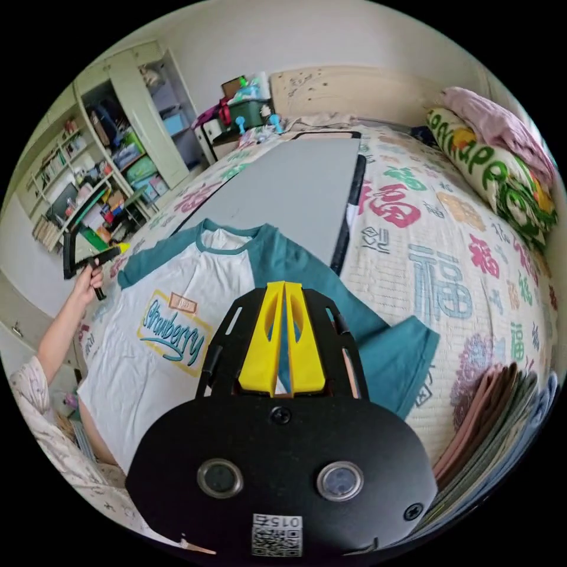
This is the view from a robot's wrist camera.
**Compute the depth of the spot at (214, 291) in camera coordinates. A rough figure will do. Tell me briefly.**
Roughly 30 centimeters from the viewpoint.

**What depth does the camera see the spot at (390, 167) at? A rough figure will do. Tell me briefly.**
47 centimeters.

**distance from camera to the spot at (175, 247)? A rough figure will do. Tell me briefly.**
42 centimeters or so.

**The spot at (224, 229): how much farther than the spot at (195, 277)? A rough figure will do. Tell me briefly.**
5 centimeters more distance.

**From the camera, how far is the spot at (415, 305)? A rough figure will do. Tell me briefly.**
Somewhere near 23 centimeters.

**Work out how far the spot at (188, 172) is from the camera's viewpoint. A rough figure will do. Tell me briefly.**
About 212 centimeters.

